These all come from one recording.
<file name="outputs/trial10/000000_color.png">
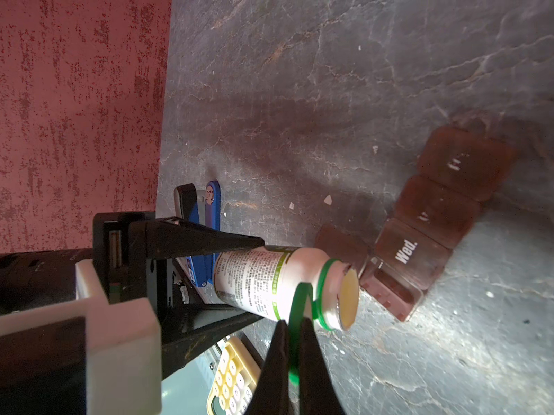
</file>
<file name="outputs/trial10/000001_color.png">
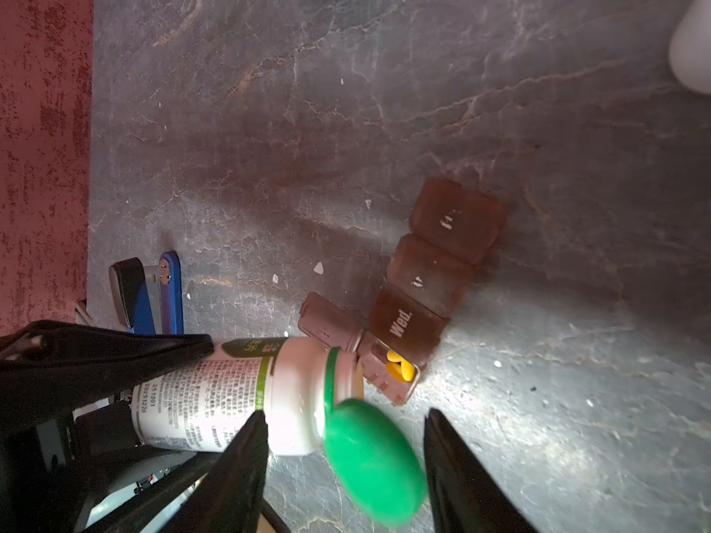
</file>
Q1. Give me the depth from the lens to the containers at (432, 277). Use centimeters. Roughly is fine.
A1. 15 centimeters

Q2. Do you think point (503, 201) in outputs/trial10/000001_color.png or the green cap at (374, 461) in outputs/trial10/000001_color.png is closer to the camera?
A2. the green cap at (374, 461) in outputs/trial10/000001_color.png

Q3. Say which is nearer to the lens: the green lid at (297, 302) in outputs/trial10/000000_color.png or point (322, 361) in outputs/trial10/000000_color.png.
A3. point (322, 361) in outputs/trial10/000000_color.png

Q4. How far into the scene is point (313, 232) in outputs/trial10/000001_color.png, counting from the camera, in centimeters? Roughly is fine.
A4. 22 centimeters

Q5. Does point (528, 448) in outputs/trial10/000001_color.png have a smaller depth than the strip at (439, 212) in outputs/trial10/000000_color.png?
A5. no

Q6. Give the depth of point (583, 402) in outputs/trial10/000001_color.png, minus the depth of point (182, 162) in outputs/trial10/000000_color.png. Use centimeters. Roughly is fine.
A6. -33 centimeters

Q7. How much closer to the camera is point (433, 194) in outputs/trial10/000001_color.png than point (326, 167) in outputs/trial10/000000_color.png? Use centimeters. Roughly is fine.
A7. 7 centimeters

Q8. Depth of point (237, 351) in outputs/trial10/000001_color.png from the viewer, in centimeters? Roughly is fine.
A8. 14 centimeters

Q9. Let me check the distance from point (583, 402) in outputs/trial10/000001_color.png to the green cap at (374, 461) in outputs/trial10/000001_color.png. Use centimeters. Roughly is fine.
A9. 10 centimeters

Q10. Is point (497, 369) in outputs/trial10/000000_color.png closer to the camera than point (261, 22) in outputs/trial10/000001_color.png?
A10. yes

